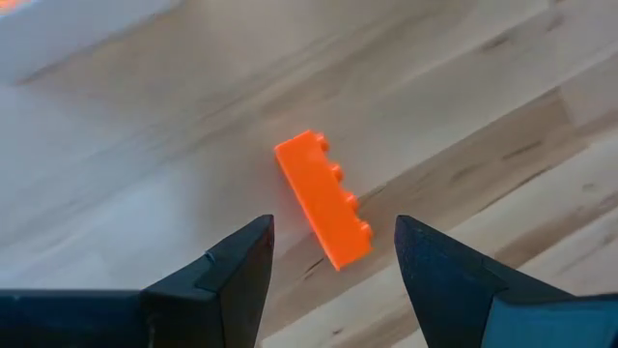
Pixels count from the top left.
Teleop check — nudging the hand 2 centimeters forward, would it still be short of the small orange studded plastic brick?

yes

